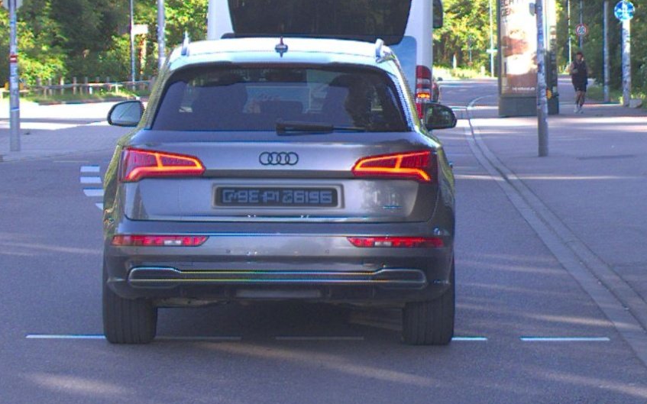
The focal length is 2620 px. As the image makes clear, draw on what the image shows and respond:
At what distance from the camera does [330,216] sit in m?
12.8

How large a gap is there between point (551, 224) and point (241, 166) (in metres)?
11.2

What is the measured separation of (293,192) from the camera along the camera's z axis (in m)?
12.8

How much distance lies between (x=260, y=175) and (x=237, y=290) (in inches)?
22.5

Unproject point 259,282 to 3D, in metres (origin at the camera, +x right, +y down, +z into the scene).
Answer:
(-0.32, 0.39, 12.85)

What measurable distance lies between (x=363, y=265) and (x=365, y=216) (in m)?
0.25

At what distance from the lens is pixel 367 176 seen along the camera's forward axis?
42.6ft

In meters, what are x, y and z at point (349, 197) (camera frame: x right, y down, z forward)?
(0.13, -0.02, 12.94)

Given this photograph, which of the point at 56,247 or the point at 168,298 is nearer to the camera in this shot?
the point at 168,298

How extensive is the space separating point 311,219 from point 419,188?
56 centimetres

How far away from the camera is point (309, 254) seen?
42.2 ft

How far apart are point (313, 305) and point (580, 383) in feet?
4.50

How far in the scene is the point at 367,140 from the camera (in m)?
12.9

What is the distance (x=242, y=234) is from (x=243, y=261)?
15 centimetres

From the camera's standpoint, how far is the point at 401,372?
13.2 meters

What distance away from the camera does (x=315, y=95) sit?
1307cm

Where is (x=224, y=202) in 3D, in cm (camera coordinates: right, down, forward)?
(-49, 0, 1296)

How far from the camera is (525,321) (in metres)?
15.6

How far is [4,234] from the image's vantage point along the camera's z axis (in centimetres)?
2249

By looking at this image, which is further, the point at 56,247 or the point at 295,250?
the point at 56,247
